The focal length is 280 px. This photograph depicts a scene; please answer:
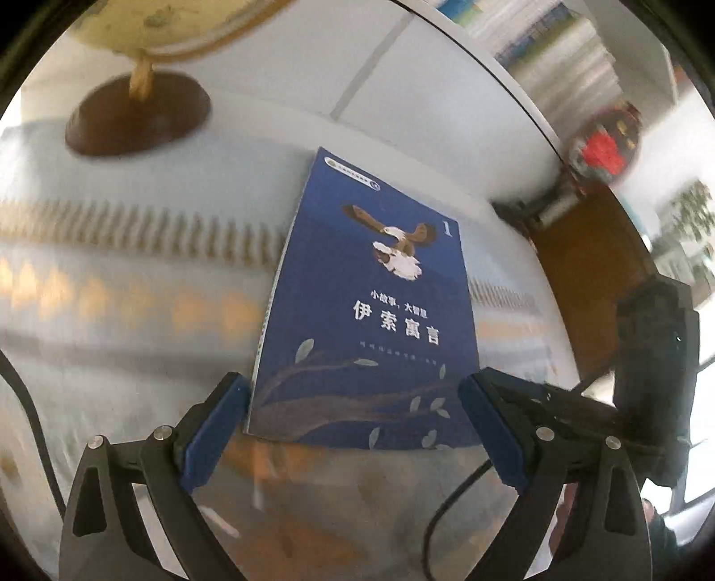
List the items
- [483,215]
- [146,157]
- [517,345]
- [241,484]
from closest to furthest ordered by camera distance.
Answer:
[241,484] < [146,157] < [517,345] < [483,215]

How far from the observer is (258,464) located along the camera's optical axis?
100 mm

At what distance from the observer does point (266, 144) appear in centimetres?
20.0

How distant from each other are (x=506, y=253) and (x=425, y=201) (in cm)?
17.7

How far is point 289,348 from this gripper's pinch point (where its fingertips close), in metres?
0.03

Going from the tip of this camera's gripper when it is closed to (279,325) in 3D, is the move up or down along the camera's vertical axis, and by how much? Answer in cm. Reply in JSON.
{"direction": "up", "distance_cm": 2.1}

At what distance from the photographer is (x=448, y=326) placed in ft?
0.65

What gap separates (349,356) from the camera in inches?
5.72

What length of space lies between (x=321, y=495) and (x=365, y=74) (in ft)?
1.20

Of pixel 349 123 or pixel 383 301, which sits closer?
pixel 383 301

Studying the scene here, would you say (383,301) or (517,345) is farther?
(517,345)

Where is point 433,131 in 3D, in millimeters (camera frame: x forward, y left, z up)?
(307, -105, 222)

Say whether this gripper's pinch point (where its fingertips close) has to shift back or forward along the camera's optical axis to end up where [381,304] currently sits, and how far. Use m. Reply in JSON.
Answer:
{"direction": "forward", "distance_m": 0.042}

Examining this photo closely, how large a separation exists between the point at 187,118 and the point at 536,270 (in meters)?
0.57

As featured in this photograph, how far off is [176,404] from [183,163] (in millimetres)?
155

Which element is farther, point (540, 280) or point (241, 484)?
point (540, 280)

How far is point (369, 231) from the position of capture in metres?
0.20

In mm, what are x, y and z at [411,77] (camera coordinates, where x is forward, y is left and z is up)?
(235, -65, 253)

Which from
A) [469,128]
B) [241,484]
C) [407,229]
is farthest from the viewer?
[469,128]

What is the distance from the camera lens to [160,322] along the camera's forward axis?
0.344 ft

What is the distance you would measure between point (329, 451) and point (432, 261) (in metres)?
0.17

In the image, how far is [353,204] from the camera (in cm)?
20.5

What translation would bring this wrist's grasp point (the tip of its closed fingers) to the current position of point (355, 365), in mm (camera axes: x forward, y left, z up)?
(14, -1, -2)

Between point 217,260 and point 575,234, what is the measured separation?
640 mm

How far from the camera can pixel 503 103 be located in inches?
10.27

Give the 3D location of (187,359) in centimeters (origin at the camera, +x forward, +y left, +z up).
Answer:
(10.6, 7.5, -2.8)

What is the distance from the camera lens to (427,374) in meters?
0.17
